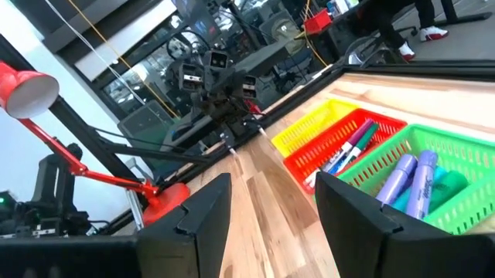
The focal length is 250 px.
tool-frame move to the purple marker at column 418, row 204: Right by 14.6 cm / down by 8.4 cm / forward by 10.1 cm
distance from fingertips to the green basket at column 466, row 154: 23.9 cm
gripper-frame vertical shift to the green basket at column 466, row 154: Down by 4.3 cm
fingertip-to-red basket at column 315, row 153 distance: 31.5 cm
